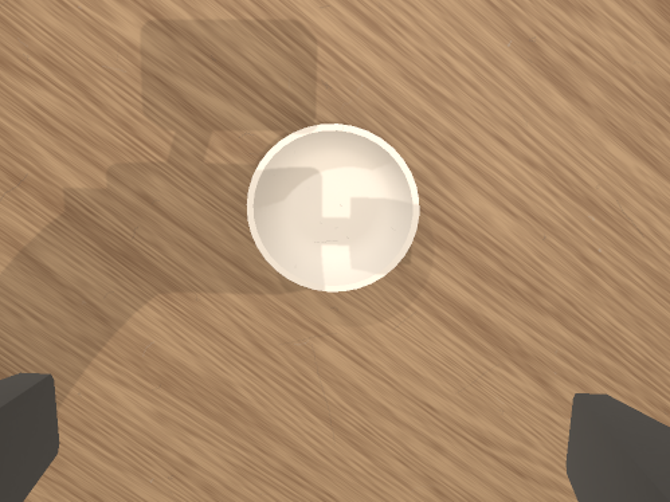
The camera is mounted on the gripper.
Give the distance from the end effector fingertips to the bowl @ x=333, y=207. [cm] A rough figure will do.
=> 16 cm.
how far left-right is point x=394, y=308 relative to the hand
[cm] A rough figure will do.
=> 2 cm to the right.
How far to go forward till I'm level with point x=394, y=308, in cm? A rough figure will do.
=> 16 cm.
